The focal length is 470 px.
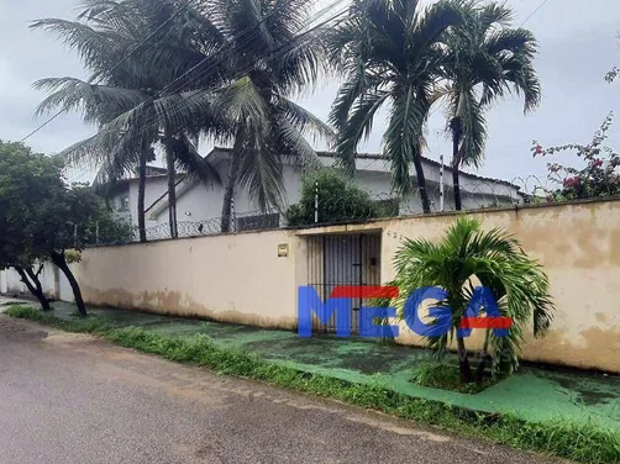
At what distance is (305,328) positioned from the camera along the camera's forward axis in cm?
919

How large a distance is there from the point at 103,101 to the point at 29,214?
4068mm

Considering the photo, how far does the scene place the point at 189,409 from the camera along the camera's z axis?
5097 mm

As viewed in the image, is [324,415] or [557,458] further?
[324,415]

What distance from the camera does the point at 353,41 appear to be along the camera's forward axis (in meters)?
10.1

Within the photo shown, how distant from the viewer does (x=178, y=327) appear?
1100 cm

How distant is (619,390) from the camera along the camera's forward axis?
14.6 feet

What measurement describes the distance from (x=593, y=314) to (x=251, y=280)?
280 inches

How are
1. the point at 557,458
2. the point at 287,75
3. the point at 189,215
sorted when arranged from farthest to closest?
1. the point at 189,215
2. the point at 287,75
3. the point at 557,458

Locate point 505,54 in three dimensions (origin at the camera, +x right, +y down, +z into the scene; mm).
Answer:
(4070, -3591, 9669)

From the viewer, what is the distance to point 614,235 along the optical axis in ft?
16.8

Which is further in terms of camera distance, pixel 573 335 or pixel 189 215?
pixel 189 215

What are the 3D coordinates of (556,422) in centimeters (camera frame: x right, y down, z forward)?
(210, 162, 355)

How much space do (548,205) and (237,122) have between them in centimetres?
877

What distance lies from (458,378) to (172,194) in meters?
11.5

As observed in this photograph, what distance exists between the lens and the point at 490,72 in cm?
925

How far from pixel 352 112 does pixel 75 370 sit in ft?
22.8

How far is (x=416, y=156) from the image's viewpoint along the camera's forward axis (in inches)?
357

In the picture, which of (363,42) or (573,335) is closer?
(573,335)

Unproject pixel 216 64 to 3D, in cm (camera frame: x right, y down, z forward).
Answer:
(-238, -439, 1381)

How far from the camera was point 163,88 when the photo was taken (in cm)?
1483

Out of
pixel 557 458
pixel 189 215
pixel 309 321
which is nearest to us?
pixel 557 458

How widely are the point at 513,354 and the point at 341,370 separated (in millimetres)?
2358
